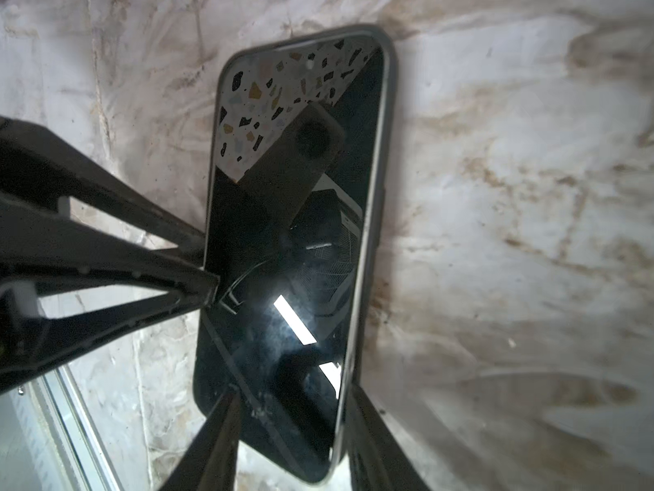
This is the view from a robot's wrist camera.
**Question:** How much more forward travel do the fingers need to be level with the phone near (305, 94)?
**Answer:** approximately 2.1 inches

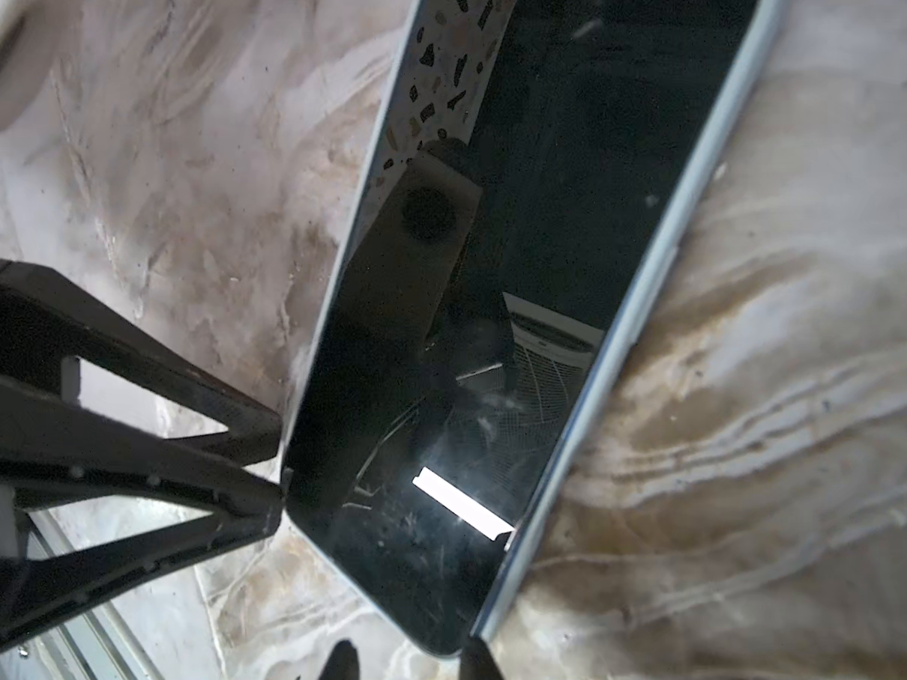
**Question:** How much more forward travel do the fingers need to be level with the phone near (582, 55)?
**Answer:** approximately 2.3 inches

